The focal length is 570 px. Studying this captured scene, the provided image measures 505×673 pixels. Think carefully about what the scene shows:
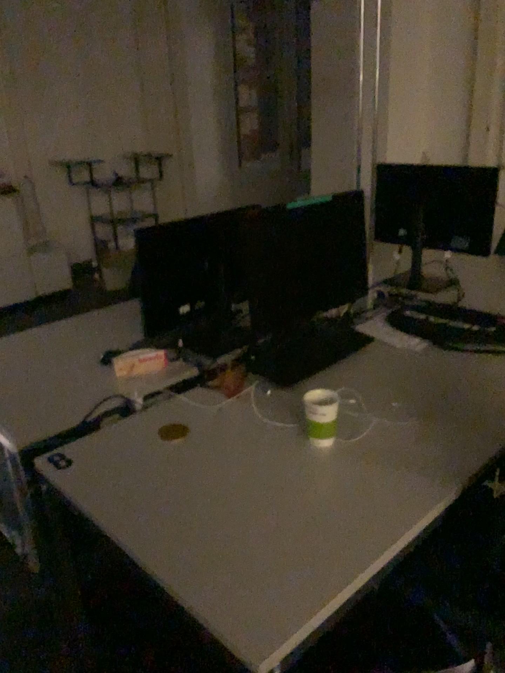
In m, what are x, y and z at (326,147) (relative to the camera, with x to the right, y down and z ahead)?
(0.44, -1.08, 3.34)

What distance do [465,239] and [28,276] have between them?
3825 millimetres

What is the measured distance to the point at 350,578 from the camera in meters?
0.98

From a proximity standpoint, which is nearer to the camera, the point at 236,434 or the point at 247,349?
the point at 236,434

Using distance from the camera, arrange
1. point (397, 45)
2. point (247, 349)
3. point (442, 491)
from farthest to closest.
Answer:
point (397, 45)
point (247, 349)
point (442, 491)

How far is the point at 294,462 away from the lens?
135 centimetres

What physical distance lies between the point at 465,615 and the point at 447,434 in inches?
17.5

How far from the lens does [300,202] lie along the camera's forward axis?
171cm

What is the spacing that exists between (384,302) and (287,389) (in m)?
0.85

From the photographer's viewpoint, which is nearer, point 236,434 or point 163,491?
point 163,491

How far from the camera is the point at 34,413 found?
5.37 ft

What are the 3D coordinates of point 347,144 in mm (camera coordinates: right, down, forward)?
(569, -1096, 3355)

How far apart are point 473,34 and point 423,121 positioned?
0.58m

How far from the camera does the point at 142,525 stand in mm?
1142

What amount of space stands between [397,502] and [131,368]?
981 mm

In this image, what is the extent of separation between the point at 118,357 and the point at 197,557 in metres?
0.96

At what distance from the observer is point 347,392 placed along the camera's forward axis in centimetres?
167

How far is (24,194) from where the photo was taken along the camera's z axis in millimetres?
4758

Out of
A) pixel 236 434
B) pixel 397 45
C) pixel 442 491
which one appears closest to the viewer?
pixel 442 491

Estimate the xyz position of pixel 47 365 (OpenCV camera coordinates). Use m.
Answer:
(-0.69, 0.12, 1.90)

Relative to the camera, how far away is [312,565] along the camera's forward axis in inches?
39.7

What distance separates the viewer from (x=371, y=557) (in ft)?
3.34

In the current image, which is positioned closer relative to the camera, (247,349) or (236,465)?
(236,465)
